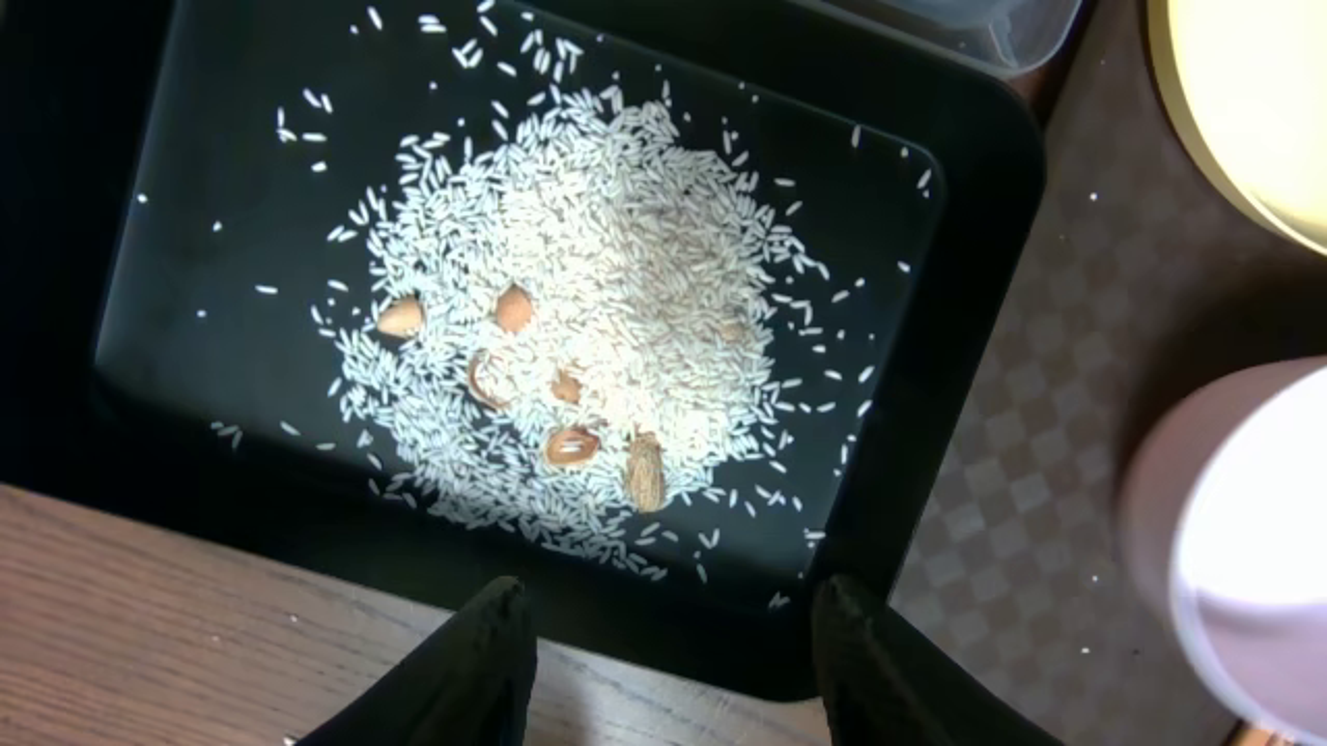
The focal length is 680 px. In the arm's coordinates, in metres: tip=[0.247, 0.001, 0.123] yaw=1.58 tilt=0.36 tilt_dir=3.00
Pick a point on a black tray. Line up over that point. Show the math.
Black tray: at (260, 500)
Where the gripper would land: (642, 438)
Offset right in the picture ≈ -0.121 m
Offset up in the picture ≈ -0.020 m
Picture right, in the arm's axes = (cos(yaw), sin(yaw)) = (cos(1.58), sin(1.58)) = (-0.009, 1.000)
Picture up, in the arm's axes = (-sin(yaw), cos(yaw)) = (-1.000, -0.009)
Move = offset right · picture right + offset up · picture up = -0.121 · (-0.009, 1.000) + (-0.020) · (-1.000, -0.009) = (0.021, -0.121) m
Target = tip + move = (0.247, 0.001) + (0.021, -0.121) = (0.268, -0.120) m
Length of the move = √(0.021² + (-0.121)²) = 0.123 m
Lined up before moving (within 0.02 m)? 0.123 ≥ 0.02, so no
